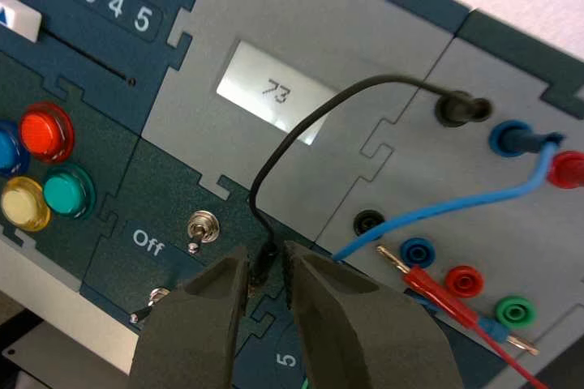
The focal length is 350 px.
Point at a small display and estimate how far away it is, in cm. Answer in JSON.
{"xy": [264, 85], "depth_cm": 15.1}
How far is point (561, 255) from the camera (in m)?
0.14
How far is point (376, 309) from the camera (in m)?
0.08
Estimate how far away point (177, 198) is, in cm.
17.5
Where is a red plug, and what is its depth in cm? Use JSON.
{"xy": [569, 176], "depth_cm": 12.2}
